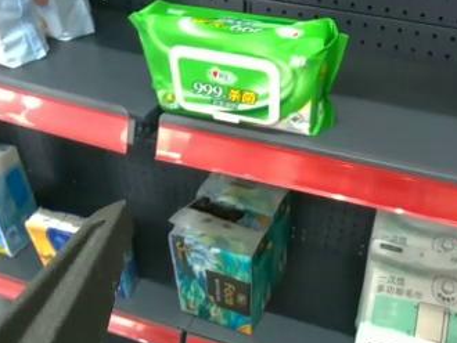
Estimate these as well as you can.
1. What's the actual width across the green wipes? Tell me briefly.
I'd estimate 10.7 cm.
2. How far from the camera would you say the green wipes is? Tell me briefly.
That's 42.4 cm.
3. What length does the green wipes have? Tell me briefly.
Best guess, 18.9 cm.
